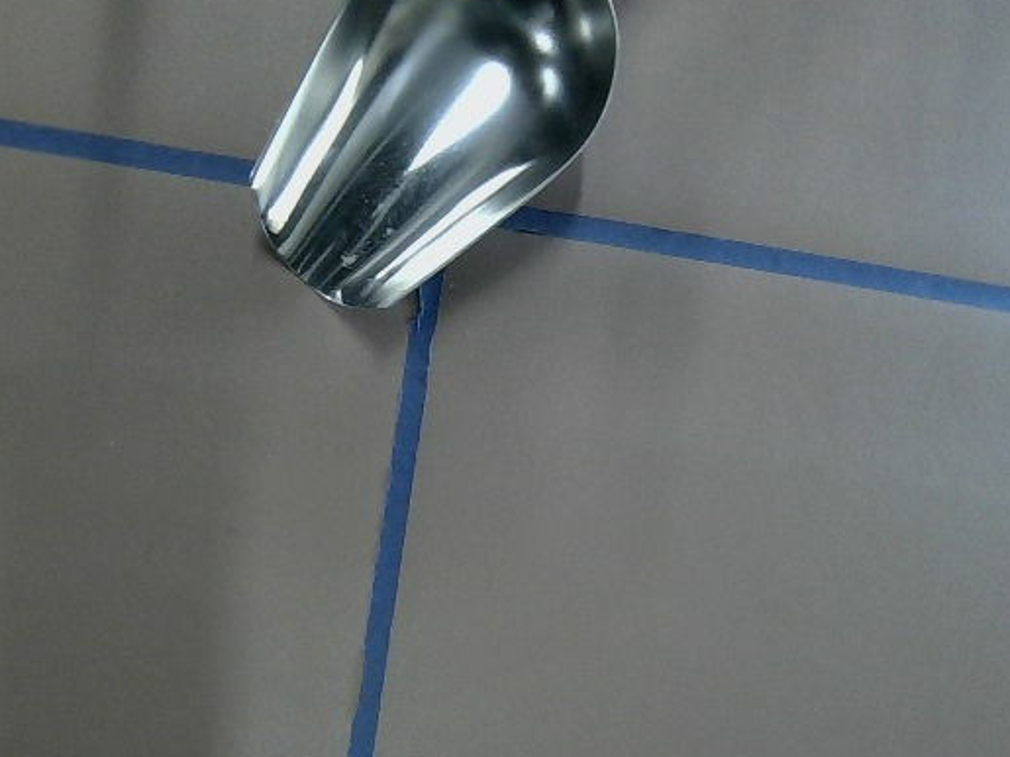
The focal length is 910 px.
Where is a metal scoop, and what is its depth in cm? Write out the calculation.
Location: (432, 126)
Opposite edges: (311, 59), (545, 187)
Span in pixels = √((545 − 311)² + (187 − 59)²) = 267 px
Real span ≈ 9.7 cm
Depth = focal length × real span / span in pixels = 910 × 9.7 / 267 = 33.1 cm
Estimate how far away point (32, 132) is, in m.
0.34
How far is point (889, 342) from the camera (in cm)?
37.5
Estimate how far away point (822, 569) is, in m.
0.38
